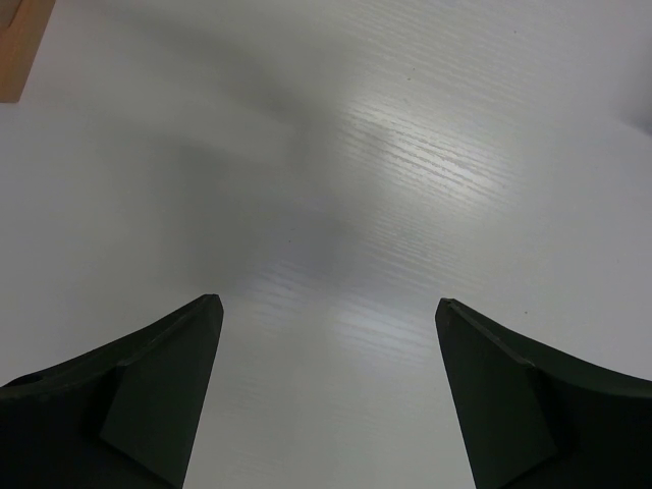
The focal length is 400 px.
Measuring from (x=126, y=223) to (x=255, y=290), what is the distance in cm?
7.9

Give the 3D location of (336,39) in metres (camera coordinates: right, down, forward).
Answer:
(0.002, -0.101, 0.192)

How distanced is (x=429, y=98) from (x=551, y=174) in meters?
0.08

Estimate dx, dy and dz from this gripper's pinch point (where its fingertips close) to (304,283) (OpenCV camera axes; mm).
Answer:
(-14, -2, 84)

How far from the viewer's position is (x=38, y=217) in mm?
215

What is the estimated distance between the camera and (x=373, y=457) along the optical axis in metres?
0.28

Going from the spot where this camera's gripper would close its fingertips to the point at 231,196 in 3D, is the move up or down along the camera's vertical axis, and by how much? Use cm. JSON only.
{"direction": "up", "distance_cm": 5.0}

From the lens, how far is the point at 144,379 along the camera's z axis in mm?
90

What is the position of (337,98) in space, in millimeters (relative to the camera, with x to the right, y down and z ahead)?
(2, -76, 201)

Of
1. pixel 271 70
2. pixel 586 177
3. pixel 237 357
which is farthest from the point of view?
pixel 237 357

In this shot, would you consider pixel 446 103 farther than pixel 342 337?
No

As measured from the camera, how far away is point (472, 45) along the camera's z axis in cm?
19.5

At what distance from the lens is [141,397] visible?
8.8 centimetres

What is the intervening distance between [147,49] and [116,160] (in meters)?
0.06

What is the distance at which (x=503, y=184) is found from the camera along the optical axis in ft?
0.72

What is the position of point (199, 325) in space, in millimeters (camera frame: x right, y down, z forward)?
(-43, 24, 127)

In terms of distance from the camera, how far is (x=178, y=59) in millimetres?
193

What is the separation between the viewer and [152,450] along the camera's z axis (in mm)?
94

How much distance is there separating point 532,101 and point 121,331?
264mm

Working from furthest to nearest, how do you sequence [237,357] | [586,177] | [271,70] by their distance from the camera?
[237,357] → [586,177] → [271,70]

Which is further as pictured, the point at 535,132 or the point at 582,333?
the point at 582,333

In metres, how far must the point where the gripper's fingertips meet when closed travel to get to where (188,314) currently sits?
0.05

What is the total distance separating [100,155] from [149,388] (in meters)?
0.16

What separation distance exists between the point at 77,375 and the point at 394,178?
0.17 metres

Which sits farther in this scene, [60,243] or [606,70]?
[60,243]

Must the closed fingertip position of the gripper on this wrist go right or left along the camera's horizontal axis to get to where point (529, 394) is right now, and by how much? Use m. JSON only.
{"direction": "right", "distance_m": 0.042}

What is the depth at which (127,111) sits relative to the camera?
20.0 centimetres
